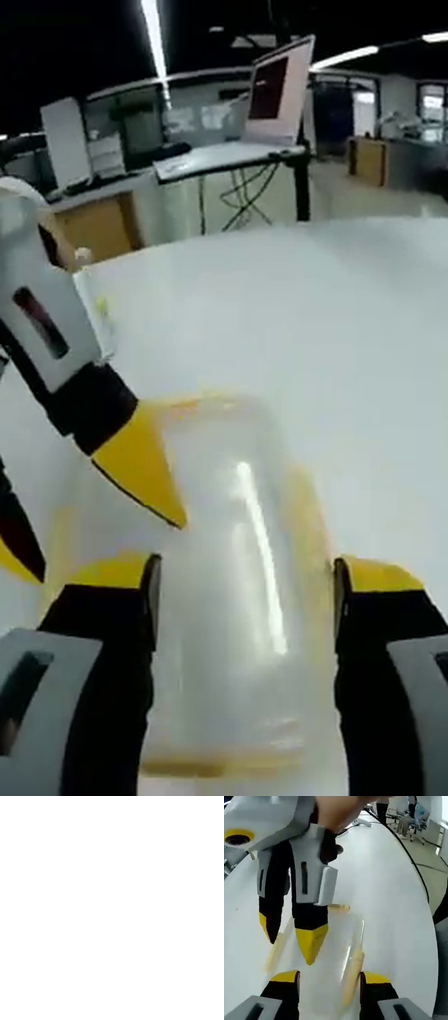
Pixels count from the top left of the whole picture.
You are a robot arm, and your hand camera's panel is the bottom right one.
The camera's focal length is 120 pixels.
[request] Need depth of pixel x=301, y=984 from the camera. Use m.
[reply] About 0.169 m.
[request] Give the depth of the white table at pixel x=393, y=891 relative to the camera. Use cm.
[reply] I'd estimate 25.8 cm.
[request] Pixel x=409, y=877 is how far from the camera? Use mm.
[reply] The camera is 281 mm from pixel x=409, y=877.
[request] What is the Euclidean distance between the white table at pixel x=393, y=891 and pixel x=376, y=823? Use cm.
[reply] approx 72.2 cm
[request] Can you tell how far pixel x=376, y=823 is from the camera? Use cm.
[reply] Depth: 65.1 cm.
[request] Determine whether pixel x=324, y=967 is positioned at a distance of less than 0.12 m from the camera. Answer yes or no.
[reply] no
